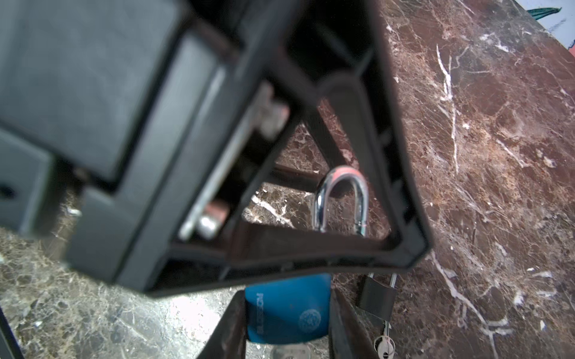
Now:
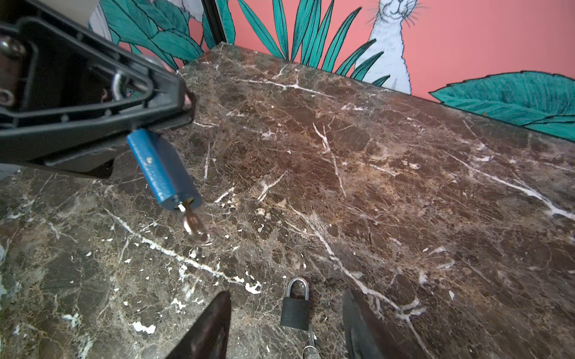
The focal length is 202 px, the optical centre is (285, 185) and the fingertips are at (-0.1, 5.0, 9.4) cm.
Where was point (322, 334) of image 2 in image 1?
[398, 326]
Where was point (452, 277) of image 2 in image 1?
[548, 308]
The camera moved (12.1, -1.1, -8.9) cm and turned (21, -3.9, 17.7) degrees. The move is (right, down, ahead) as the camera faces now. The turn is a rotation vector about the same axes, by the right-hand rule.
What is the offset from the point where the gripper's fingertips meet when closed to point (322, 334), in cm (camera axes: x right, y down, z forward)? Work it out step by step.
Same point in image 1: (398, 326)
Lens distortion: small
With the camera's turn undone = (398, 326) rotated by (-21, 3.9, -17.7) degrees = (541, 422)
Parallax in x = 541 - 322 = 219 px
Pixels from centre = 541 - 285 = 256 px
Depth = (focal length × move right - pixels from centre × move ahead) / parallax = (202 × 12.1 - 256 × (-8.9)) / 219 = (2444.2 - (-2278.4)) / 219 = 4722.6 / 219 = 21.6 cm
Right of the camera ≈ 4.0 cm
Down from the camera ≈ 15.0 cm
Offset = (right, down, depth) - fingertips = (4.0, 15.0, 21.6) - (-0.1, 5.0, 9.4) = (4.1, 10.0, 12.2) cm
Would closing now pinch that exact spot? no
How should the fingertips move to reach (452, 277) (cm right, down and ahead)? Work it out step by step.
Same point in image 1: (548, 308)
Lens distortion: small
With the camera's turn undone = (548, 308) rotated by (-21, 3.9, -17.7) degrees = (728, 324)
Parallax in x = 728 - 452 = 276 px
Pixels from centre = 728 - 285 = 443 px
Depth = (focal length × move right - pixels from centre × move ahead) / parallax = (202 × 12.1 - 443 × (-8.9)) / 276 = (2444.2 - (-3942.7)) / 276 = 6386.9 / 276 = 23.1 cm
Right of the camera ≈ 19.2 cm
Down from the camera ≈ 9.9 cm
Offset = (right, down, depth) - fingertips = (19.2, 9.9, 23.1) - (-0.1, 5.0, 9.4) = (19.3, 4.9, 13.7) cm
Would closing now pinch that exact spot? no
